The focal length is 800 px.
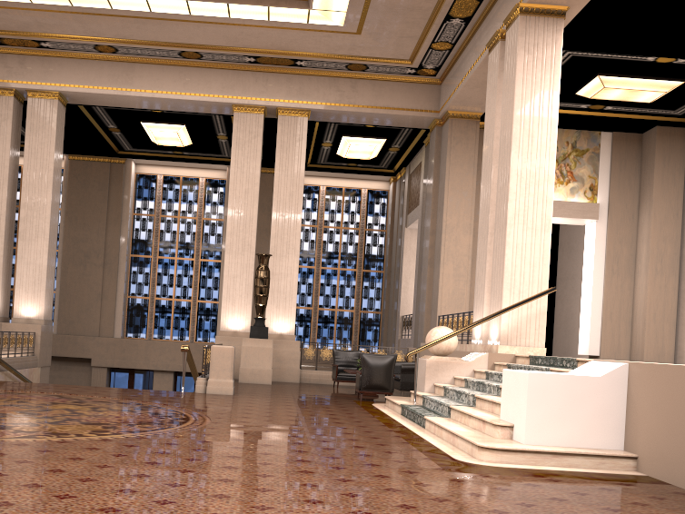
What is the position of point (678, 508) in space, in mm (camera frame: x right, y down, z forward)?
(2276, 1705, 5439)

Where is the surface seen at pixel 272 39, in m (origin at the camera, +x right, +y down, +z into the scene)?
(-1.51, -4.59, 17.42)

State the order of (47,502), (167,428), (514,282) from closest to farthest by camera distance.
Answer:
(47,502), (167,428), (514,282)

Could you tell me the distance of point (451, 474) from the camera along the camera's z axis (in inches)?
244

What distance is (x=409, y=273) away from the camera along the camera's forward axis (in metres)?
23.7

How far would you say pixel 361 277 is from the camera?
2616cm

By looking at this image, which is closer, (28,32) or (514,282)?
(514,282)

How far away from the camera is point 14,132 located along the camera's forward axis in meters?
18.6

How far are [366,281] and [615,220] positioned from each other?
895 centimetres

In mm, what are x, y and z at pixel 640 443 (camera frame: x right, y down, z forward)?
(2625, 1646, 7091)

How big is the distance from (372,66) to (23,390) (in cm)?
1090

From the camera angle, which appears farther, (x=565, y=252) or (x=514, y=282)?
(x=565, y=252)

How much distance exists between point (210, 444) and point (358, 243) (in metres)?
19.5

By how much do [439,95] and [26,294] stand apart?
34.8 feet

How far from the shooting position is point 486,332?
13.4 meters

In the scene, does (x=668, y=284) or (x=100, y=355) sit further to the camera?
(x=100, y=355)

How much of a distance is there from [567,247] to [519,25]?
47.0 feet

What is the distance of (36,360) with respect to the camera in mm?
17557

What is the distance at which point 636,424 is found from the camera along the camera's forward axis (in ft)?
23.7

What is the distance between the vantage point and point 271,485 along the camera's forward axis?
5.19 meters

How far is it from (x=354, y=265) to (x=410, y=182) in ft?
12.0

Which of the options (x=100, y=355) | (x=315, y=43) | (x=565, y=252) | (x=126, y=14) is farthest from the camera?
(x=565, y=252)

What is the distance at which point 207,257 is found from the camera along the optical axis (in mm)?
25805
